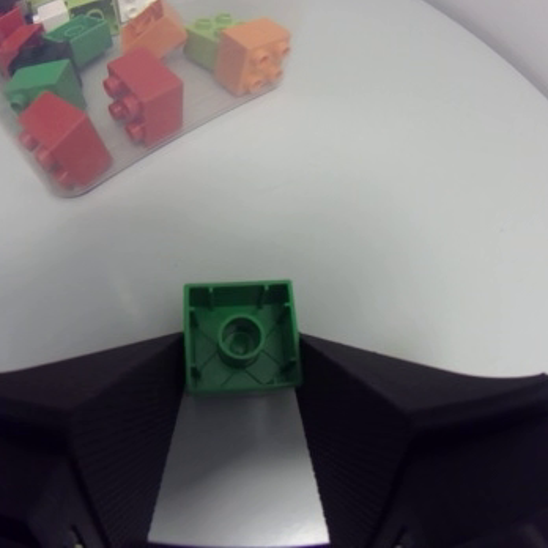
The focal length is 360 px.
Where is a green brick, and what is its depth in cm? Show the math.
Position in the image: (243, 336)
Edge pixels: (239, 283), (244, 390)
Size in the image = sqrt((244 - 239)^2 + (390 - 283)^2) = 107 px
True size: about 3.2 cm
Depth = focal length * true size / size in the image = 360 * 3.2 / 107 = 10.8 cm
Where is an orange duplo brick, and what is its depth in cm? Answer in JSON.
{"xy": [249, 70], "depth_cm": 15.1}
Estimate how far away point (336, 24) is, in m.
0.229
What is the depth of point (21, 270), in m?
0.124
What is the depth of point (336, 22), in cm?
23.1
